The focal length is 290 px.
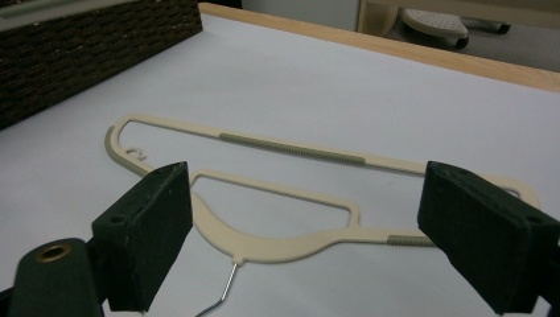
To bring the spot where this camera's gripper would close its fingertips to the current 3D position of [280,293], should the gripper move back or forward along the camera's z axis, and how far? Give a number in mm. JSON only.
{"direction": "forward", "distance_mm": 77}

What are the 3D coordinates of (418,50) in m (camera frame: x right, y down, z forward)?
(0.217, -0.168, 0.448)

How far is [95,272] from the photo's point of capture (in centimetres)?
6.3

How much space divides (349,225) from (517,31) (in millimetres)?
2186

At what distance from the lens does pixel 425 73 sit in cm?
36.2

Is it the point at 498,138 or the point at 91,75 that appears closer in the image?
the point at 498,138

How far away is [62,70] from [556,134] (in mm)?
552

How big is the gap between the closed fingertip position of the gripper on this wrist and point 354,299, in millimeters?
117

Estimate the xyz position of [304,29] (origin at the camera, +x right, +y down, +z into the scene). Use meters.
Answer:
(0.046, -0.239, 0.533)

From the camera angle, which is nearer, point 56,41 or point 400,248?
point 400,248

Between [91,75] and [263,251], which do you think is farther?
[91,75]

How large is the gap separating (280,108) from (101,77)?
0.865ft

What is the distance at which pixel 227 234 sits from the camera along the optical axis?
221 mm

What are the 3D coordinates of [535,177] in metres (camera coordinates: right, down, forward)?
(0.216, 0.017, 0.240)

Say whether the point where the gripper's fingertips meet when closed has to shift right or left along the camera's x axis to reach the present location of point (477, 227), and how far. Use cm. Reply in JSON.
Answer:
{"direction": "right", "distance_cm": 4.2}

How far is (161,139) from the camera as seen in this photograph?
1.014 ft

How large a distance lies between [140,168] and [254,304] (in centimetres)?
17.0

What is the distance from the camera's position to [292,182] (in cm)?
25.5

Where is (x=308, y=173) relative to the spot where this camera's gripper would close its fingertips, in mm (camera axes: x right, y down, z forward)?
(17, 8, 149)

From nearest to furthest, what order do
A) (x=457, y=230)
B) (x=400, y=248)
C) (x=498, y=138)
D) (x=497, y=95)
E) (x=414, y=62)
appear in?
(x=457, y=230) → (x=400, y=248) → (x=498, y=138) → (x=497, y=95) → (x=414, y=62)

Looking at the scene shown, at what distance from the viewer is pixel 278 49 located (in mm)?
440

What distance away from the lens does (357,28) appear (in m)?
1.457

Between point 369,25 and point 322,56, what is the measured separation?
50.81 inches

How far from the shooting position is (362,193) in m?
0.242

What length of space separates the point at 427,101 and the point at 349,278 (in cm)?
23.0

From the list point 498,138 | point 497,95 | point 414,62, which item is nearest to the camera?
point 498,138

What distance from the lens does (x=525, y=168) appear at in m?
0.248
